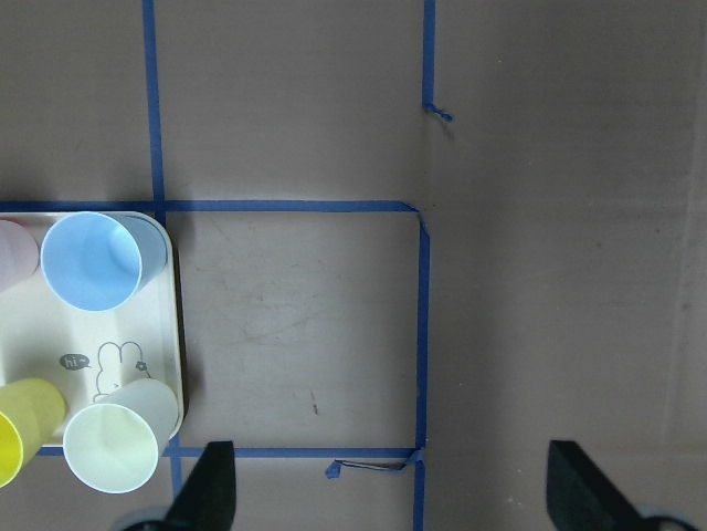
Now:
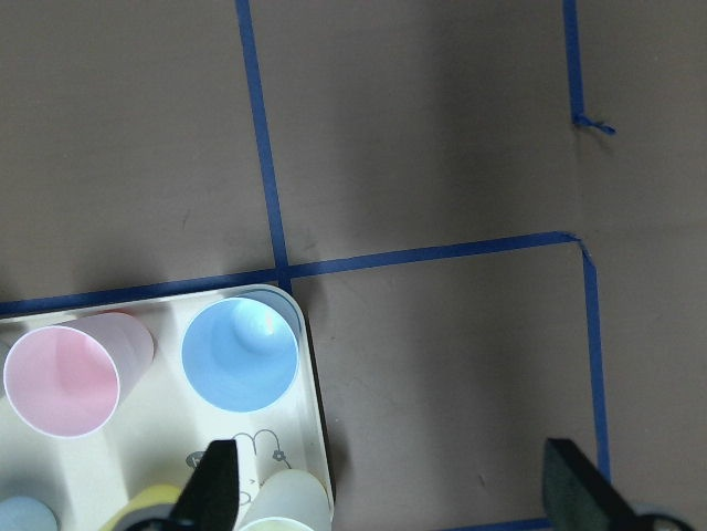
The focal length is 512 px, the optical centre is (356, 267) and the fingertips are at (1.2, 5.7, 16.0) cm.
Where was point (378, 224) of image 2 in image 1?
[246, 173]
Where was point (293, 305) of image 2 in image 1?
[162, 234]
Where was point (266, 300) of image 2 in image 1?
[133, 224]
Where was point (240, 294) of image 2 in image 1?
[109, 214]
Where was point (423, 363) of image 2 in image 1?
[275, 301]
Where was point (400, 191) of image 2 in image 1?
[269, 148]
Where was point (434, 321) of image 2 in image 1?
[288, 265]
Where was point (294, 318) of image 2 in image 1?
[161, 245]
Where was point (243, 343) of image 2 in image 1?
[115, 260]
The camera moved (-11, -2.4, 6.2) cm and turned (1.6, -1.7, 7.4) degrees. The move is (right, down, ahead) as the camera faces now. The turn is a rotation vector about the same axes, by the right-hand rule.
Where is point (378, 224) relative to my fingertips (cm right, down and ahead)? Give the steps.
Match in image 1: (246, 173)
Lens distortion: small
Without the rotation = (246, 173) rotated by (-1.6, 1.7, -7.4) degrees = (252, 202)
Disparity in x = 252 − 378 = -126 px
Pixels from centre = 252 − 356 = -104 px
Depth = (focal length × move right − pixels from centre × move ahead) ÷ disparity = (512 × (-11) − (-104) × 6.2) ÷ (-126) = (-5632 − (-644.8)) ÷ (-126) = -4987.2 ÷ (-126) = 39.6 cm
Right of the camera = (x − centre x) × depth ÷ focal length = (378 − 356) × 39.6 ÷ 512 = 1.7 cm
Down from the camera = (y − centre y) × depth ÷ focal length = (224 − 267) × 39.6 ÷ 512 = -3.3 cm
From the fingertips = (right, down, depth) − fingertips = (1.7, -3.3, 39.6) − (1.2, 5.7, 16.0) = (0.5, -9.0, 23.6) cm
Would closing now pinch that exact spot? no
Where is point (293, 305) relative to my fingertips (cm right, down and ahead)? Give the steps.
Match in image 1: (162, 234)
Lens distortion: small
Without the rotation = (162, 234) rotated by (-1.6, 1.7, -7.4) degrees = (178, 273)
Disparity in x = 178 − 293 = -115 px
Pixels from centre = 178 − 356 = -178 px
Depth = (focal length × move right − pixels from centre × move ahead) ÷ disparity = (512 × (-11) − (-178) × 6.2) ÷ (-115) = (-5632 − (-1103.6)) ÷ (-115) = -4528.4 ÷ (-115) = 39.4 cm
Right of the camera = (x − centre x) × depth ÷ focal length = (293 − 356) × 39.4 ÷ 512 = -4.8 cm
Down from the camera = (y − centre y) × depth ÷ focal length = (305 − 267) × 39.4 ÷ 512 = 2.9 cm
From the fingertips = (right, down, depth) − fingertips = (-4.8, 2.9, 39.4) − (1.2, 5.7, 16.0) = (-6.0, -2.8, 23.4) cm
Would closing now pinch that exact spot? no
